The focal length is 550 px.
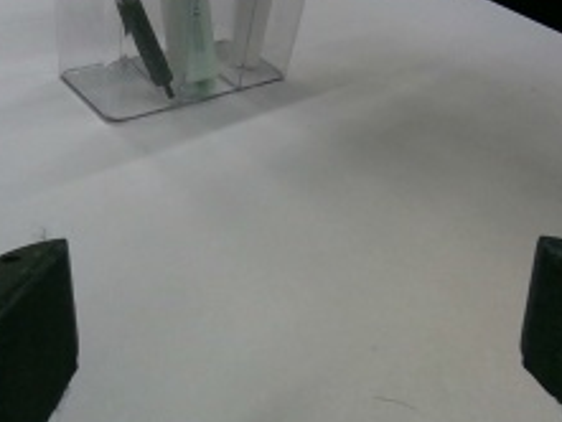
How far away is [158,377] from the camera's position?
173 millimetres

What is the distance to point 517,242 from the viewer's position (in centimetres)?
27.1

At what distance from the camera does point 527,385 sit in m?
0.204

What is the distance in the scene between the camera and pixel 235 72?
315 millimetres

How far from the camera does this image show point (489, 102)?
389mm

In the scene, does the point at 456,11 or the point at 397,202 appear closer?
the point at 397,202

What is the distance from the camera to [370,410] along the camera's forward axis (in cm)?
18.1

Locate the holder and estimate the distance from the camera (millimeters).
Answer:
(138, 92), 273 millimeters

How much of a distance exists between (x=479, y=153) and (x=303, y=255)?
0.505 ft

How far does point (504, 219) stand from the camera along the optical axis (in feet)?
0.930

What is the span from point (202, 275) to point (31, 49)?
19.6 cm

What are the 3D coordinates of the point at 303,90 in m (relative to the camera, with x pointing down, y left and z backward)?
(-0.075, -0.014, -0.346)

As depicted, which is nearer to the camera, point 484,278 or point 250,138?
point 484,278

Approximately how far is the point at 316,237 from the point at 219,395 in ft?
0.296

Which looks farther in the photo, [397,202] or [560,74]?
[560,74]

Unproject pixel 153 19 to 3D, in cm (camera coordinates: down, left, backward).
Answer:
(-8.8, 5.9, -25.4)

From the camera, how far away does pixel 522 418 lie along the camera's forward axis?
19.2 cm

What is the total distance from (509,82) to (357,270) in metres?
0.265
